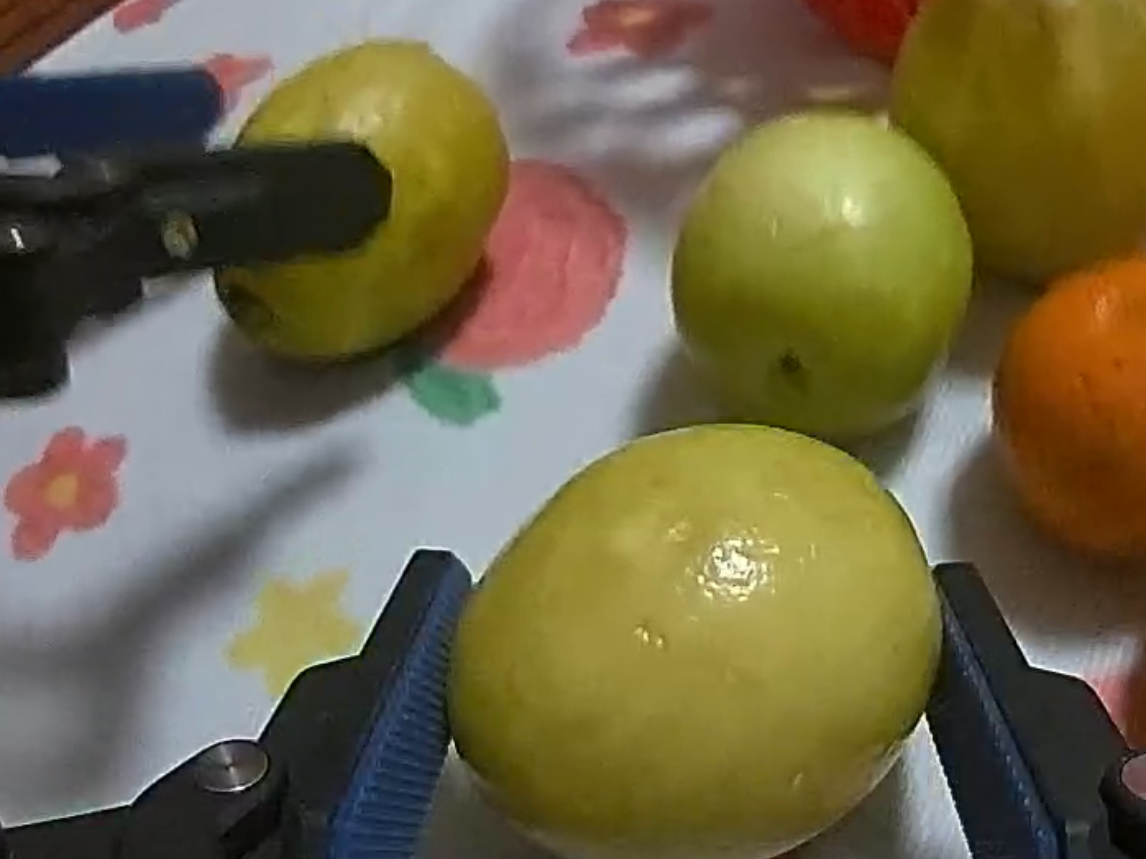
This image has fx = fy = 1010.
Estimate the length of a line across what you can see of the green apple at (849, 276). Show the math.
Physical size ≈ 4.8 cm
Opposite edges: (678, 235), (970, 306)
Size in the image = √((970 − 678)² + (306 − 235)²) = 301 px
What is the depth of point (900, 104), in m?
0.181
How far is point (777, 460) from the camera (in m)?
0.106
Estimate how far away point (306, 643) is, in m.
0.156
